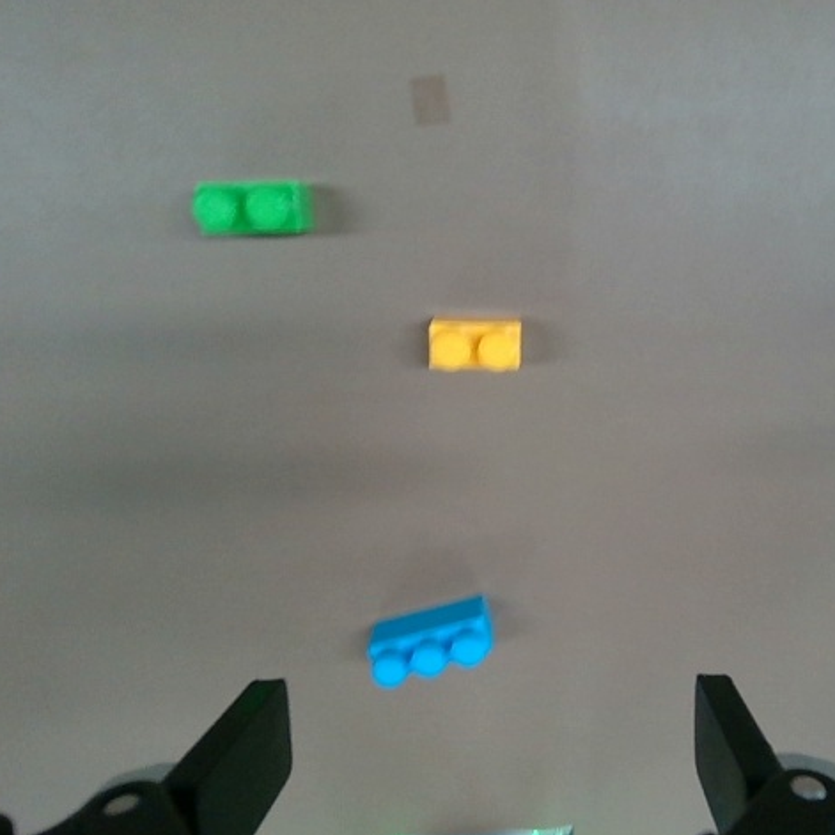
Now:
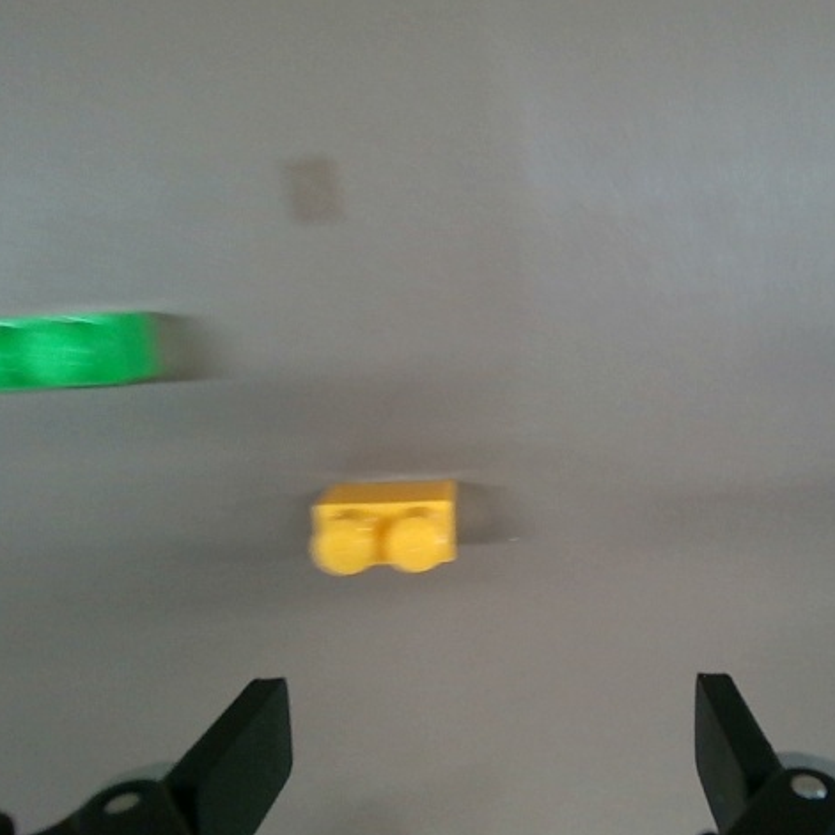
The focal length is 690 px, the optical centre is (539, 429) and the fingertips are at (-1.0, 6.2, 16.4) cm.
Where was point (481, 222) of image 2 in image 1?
[547, 129]
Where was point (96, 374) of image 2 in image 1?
[278, 226]
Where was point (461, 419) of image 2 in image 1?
[526, 273]
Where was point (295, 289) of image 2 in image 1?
[415, 173]
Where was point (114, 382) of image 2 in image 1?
[290, 232]
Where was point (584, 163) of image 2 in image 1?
[622, 86]
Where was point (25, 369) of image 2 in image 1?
[234, 219]
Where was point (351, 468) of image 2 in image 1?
[448, 304]
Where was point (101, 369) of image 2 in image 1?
[282, 222]
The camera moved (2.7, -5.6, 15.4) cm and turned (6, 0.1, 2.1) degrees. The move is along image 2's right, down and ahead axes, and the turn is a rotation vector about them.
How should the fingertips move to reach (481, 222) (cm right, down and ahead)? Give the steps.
In image 1: (547, 129)
Lens distortion: small
With the camera's turn undone = (547, 129) rotated by (-6, -0.1, -2.1) degrees = (536, 211)
Parallax in x = 536 - 481 = 55 px
Pixels from centre = 536 - 539 = -3 px
Depth = (focal length * move right - pixels from centre * move ahead) / parallax = (690 * 2.7 - (-3) * 15.4) / 55 = (1863 - (-46.2)) / 55 = 1909.2 / 55 = 34.7 cm
Right of the camera = (x - centre x) * depth / focal length = (481 - 539) * 34.7 / 690 = -2.9 cm
Down from the camera = (y - centre y) * depth / focal length = (222 - 429) * 34.7 / 690 = -10.4 cm
From the fingertips = (right, down, depth) - fingertips = (-2.9, -10.4, 34.7) - (-1.0, 6.2, 16.4) = (-1.9, -16.6, 18.3) cm
Between the fingers? no
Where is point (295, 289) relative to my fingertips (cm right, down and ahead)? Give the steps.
In image 1: (415, 173)
Lens distortion: small
With the camera's turn undone = (415, 173) rotated by (-6, -0.1, -2.1) degrees = (410, 257)
Parallax in x = 410 - 295 = 115 px
Pixels from centre = 410 - 539 = -129 px
Depth = (focal length * move right - pixels from centre * move ahead) / parallax = (690 * 2.7 - (-129) * 15.4) / 115 = (1863 - (-1986.6)) / 115 = 3849.6 / 115 = 33.5 cm
Right of the camera = (x - centre x) * depth / focal length = (295 - 539) * 33.5 / 690 = -11.8 cm
Down from the camera = (y - centre y) * depth / focal length = (289 - 429) * 33.5 / 690 = -6.8 cm
From the fingertips = (right, down, depth) - fingertips = (-11.8, -6.8, 33.5) - (-1.0, 6.2, 16.4) = (-10.8, -13.0, 17.1) cm
Between the fingers? no
